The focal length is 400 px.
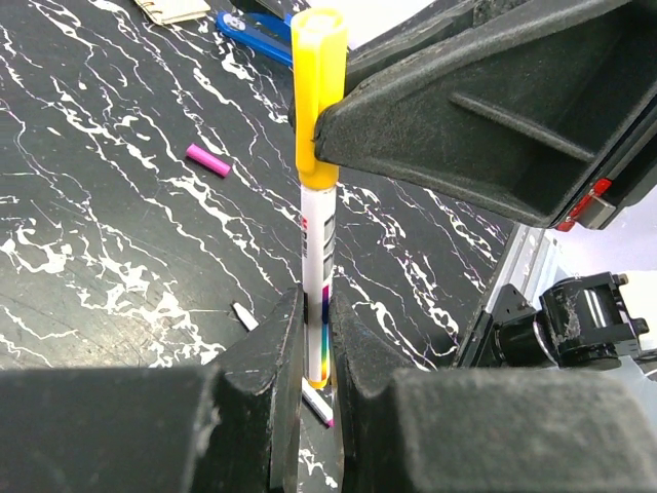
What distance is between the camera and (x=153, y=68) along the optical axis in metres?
0.408

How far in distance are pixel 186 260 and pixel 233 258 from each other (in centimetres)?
4.2

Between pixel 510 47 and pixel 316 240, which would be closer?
pixel 510 47

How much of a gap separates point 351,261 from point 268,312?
0.384ft

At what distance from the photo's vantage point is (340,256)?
0.423m

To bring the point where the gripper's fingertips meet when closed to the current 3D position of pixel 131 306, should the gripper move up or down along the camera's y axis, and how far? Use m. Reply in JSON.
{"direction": "down", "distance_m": 0.023}

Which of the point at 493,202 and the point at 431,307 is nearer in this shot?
the point at 493,202

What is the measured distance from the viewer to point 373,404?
0.142 feet

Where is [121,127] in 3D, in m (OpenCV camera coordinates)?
(-0.179, -0.109, 0.358)

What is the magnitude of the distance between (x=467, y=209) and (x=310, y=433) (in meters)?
0.409

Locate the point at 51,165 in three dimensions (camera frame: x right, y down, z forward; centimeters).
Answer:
(-21.1, -6.5, 31.1)

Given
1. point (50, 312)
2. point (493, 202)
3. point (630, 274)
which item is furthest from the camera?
point (630, 274)

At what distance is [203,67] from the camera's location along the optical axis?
0.446 m

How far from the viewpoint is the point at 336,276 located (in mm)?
408

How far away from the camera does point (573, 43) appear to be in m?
0.104

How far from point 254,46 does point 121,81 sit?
0.186 metres

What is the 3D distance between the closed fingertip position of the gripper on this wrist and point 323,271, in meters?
0.023

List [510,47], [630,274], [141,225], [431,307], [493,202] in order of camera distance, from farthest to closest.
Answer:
1. [431,307]
2. [630,274]
3. [141,225]
4. [493,202]
5. [510,47]

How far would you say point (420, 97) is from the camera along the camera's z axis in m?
0.097

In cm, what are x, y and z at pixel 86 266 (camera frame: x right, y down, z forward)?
(-17.1, 1.3, 29.2)

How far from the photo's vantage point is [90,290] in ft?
0.938

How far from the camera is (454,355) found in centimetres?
44.1

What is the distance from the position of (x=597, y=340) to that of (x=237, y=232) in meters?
0.343

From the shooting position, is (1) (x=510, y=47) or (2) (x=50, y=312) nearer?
(1) (x=510, y=47)

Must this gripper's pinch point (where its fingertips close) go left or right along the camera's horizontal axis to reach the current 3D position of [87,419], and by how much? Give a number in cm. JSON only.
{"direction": "left", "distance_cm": 1.7}

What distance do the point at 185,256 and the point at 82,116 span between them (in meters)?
0.152

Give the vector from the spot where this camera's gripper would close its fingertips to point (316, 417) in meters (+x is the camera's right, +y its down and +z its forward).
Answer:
(-0.002, 0.119, 0.180)
